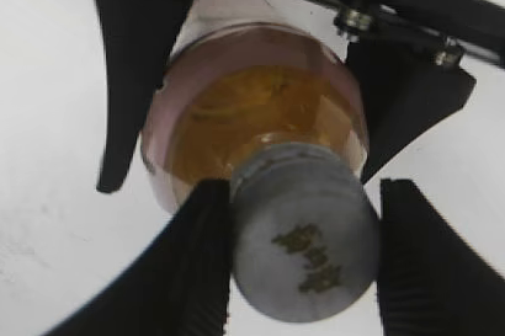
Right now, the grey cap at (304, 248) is 0.016 metres from the gripper tips.
